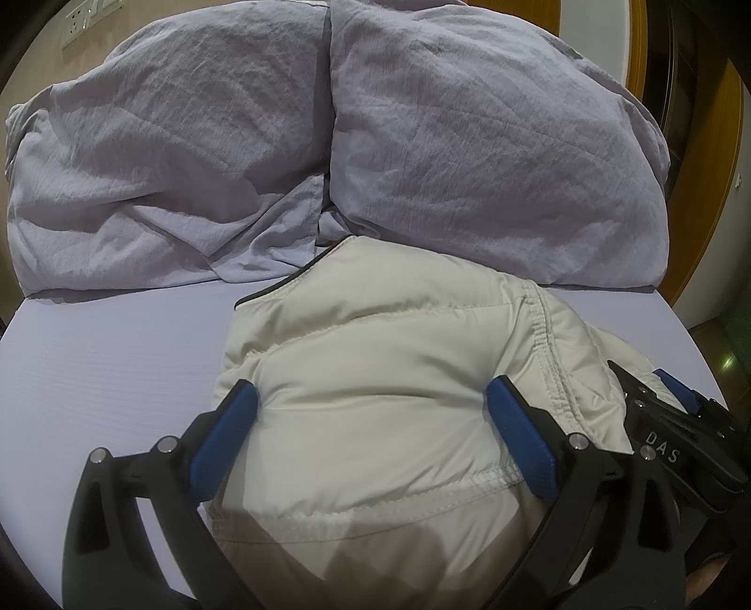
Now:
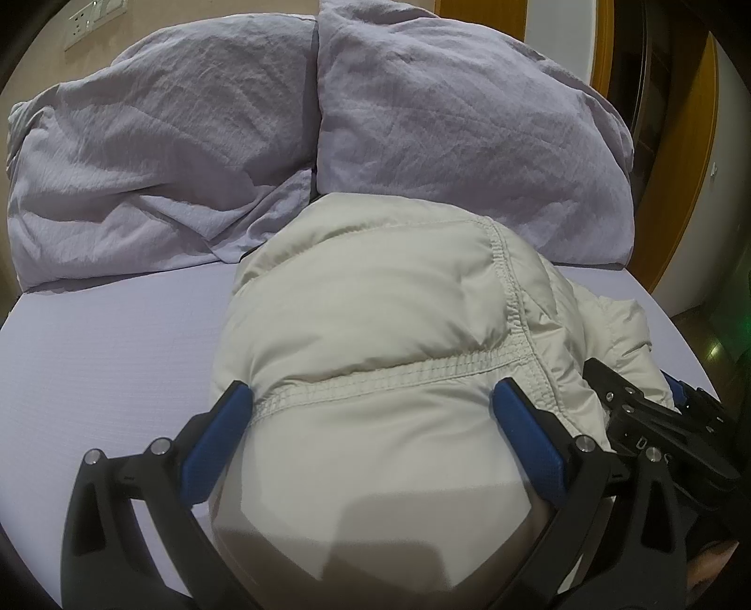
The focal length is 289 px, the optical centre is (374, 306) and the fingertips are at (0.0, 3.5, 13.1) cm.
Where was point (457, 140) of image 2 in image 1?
[493, 148]
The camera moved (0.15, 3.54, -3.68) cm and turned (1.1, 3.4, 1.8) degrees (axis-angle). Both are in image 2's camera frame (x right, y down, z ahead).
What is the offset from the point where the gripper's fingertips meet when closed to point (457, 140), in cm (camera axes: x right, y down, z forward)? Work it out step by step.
In image 1: (493, 148)
Lens distortion: too large to triangulate
Depth by eye ≈ 26.1 cm
Right of the camera ≈ 8.8 cm
Down from the camera ≈ -17.7 cm
Offset = (right, down, depth) − fingertips = (8.8, -17.7, 26.1) − (0.0, 3.5, 13.1) = (8.8, -21.2, 13.0) cm
Would the fingertips close on that exact spot? no
